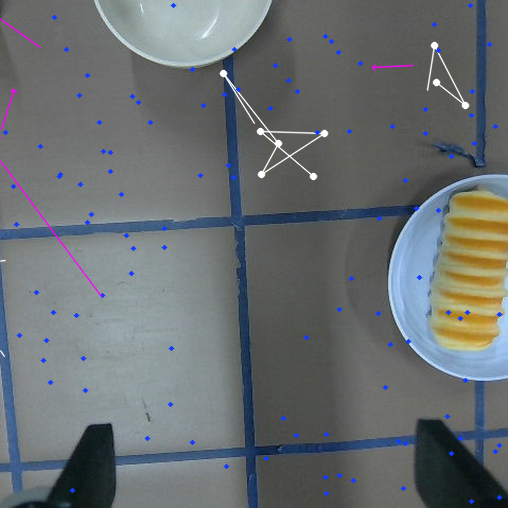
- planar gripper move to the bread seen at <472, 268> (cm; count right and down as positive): [+21.3, -1.2]
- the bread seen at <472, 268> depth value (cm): 45.0
